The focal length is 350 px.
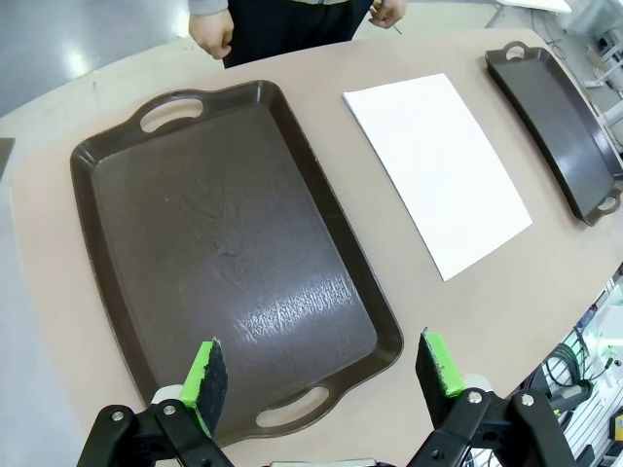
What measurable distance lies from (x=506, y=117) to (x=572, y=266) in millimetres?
297

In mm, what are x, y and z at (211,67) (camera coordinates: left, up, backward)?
(467, 806, -1369)

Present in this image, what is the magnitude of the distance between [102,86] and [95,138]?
49.41 inches

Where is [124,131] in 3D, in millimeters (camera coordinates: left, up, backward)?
(243, 148, -379)

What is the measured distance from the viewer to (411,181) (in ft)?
1.526

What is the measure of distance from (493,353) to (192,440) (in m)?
0.462

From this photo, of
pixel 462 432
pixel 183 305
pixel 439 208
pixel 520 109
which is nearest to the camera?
pixel 462 432

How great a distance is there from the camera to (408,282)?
1.403 feet

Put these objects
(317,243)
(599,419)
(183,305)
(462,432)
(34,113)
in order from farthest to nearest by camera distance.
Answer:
(34,113) > (599,419) > (317,243) > (183,305) > (462,432)

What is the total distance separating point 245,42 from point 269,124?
0.310m

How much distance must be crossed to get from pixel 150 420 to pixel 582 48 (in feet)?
14.561

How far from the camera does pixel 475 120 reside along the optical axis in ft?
1.733

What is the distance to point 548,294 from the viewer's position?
481 mm

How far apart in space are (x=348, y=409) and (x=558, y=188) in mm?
540

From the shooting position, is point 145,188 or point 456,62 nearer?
point 145,188

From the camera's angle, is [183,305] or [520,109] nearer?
[183,305]

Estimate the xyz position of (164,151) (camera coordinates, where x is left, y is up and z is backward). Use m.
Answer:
(0.189, 0.121, -0.397)

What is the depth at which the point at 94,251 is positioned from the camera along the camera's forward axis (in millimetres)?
340

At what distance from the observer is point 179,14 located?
1.403 meters

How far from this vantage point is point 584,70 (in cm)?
238.5

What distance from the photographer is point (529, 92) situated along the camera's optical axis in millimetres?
590

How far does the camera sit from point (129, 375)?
315mm

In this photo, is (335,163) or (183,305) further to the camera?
(335,163)
